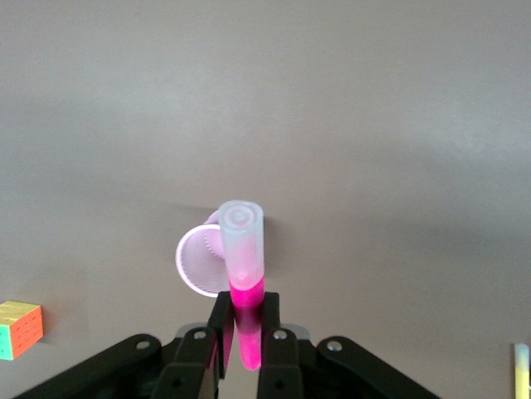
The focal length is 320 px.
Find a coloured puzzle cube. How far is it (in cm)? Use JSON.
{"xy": [21, 328], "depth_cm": 49.6}
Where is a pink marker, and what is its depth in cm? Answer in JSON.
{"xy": [246, 320], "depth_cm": 14.8}
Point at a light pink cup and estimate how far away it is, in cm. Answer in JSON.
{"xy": [197, 263], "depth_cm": 41.6}
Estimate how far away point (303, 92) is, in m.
0.41
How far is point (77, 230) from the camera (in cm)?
48.9
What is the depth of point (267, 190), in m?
0.44
